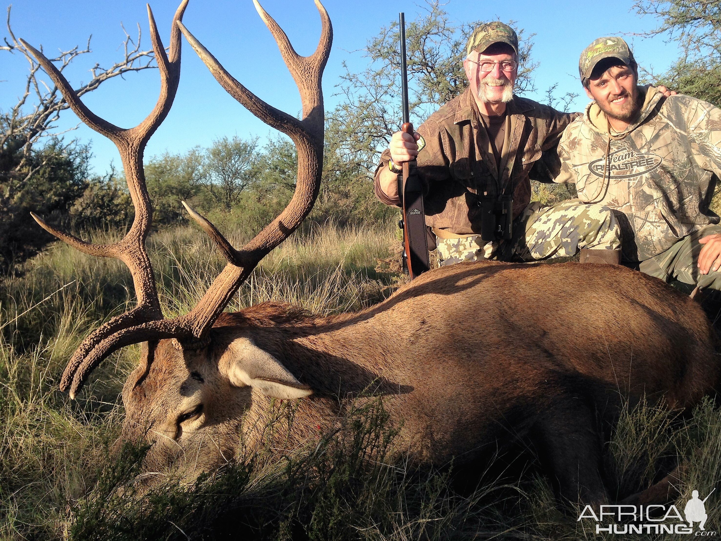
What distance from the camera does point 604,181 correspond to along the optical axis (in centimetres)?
439

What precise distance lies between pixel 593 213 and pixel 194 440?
3318mm

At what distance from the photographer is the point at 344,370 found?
9.02ft

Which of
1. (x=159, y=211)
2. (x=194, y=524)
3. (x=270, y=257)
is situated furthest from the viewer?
(x=159, y=211)

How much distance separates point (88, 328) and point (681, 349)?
187 inches

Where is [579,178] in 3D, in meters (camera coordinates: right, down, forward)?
(1.87, -0.79, 4.57)

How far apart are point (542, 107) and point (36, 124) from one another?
6986 millimetres

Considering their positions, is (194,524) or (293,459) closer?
(194,524)

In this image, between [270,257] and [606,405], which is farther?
[270,257]

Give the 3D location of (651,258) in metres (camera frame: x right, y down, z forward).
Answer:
(2.42, -0.10, 4.44)

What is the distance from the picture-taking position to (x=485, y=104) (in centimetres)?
471

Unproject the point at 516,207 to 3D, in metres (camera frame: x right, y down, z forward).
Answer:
(1.45, -0.59, 4.97)

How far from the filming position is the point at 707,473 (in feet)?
7.94

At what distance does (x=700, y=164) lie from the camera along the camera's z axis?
4.16m

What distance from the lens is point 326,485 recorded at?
2.23m

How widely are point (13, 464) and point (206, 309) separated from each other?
1.61 meters

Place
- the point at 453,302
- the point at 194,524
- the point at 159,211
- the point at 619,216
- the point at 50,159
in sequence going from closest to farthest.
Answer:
the point at 194,524 → the point at 453,302 → the point at 619,216 → the point at 50,159 → the point at 159,211

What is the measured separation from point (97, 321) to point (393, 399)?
368 centimetres

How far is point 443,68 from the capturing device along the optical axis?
12.5 meters

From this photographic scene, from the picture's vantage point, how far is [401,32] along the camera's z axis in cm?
533

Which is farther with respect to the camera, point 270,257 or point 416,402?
point 270,257

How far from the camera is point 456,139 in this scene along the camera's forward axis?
469 cm

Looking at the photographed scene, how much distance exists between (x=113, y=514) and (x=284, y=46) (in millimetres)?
2477
